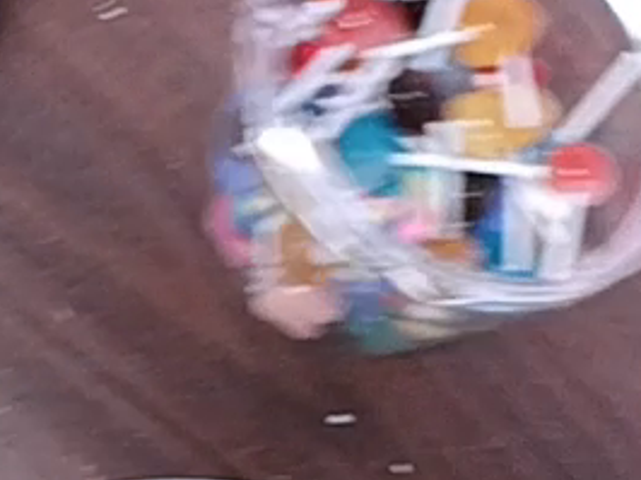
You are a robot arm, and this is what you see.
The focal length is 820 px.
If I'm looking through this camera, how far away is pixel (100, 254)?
0.209 m.
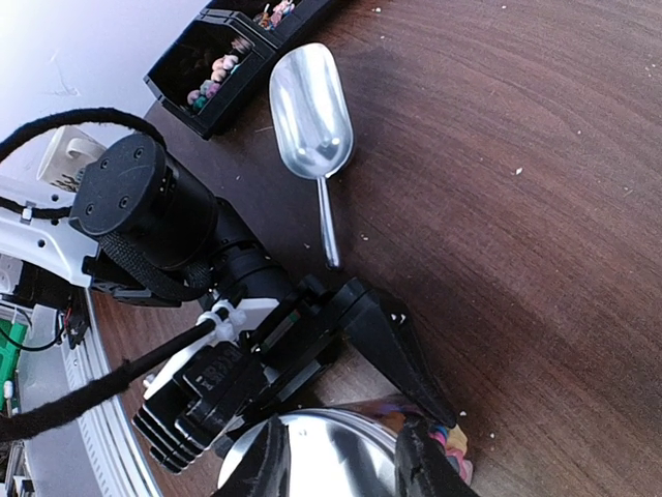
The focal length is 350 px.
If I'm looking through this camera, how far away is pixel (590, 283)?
0.160 m.
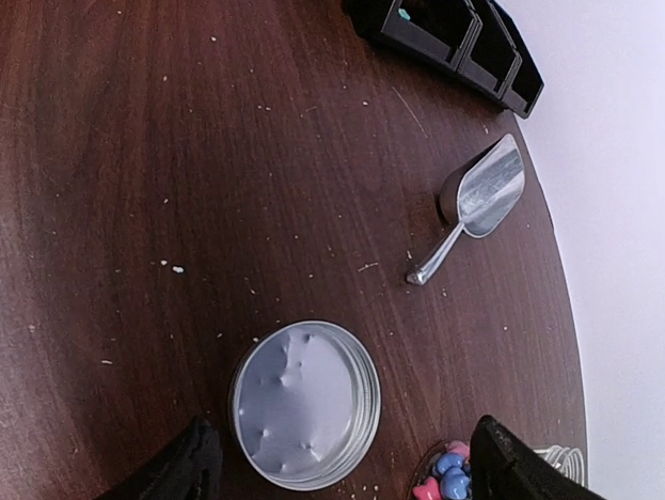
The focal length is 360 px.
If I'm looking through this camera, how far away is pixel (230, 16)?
0.201 m.
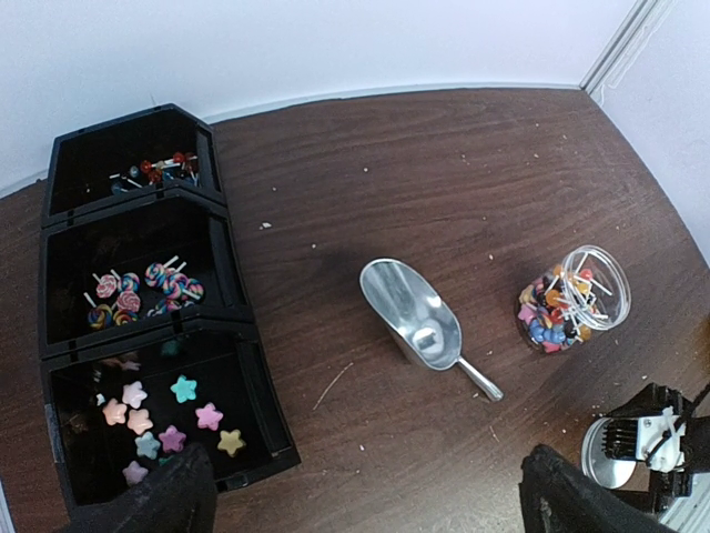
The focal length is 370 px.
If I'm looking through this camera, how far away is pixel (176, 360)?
0.282 m.
